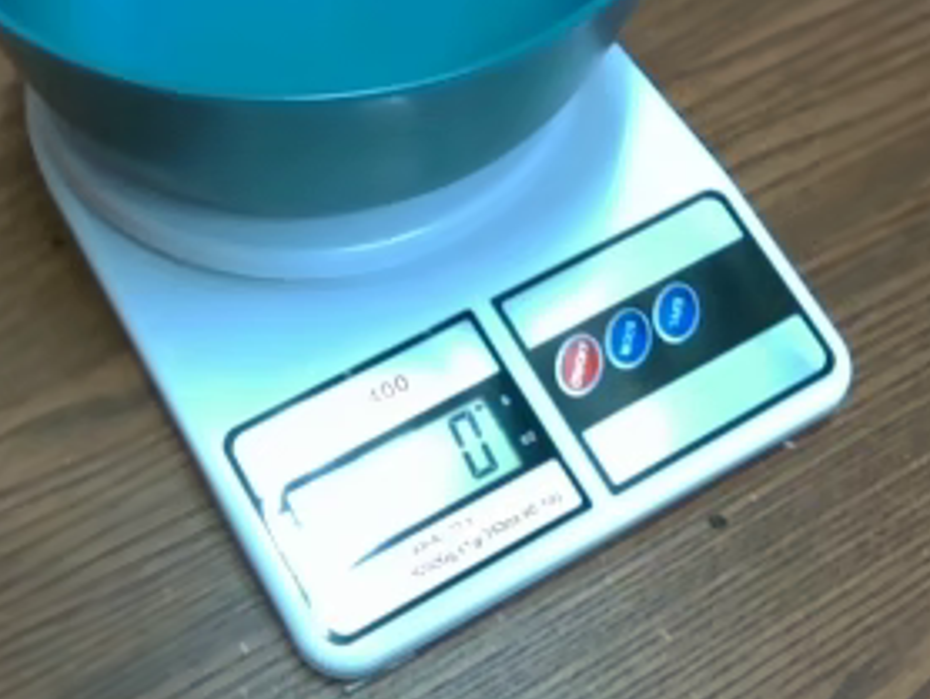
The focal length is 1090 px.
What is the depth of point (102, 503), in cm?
26.9
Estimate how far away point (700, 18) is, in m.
0.328
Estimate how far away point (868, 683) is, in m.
0.254
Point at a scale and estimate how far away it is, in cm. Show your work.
Pixel: (470, 366)
Opposite edges: (167, 406), (674, 113)
Span in pixels = √((674 - 167)² + (406 - 113)²) = 586 px
True span ≈ 15.2 cm
Depth = focal length × true span / span in pixels = 1090 × 15.2 / 586 = 28.3 cm
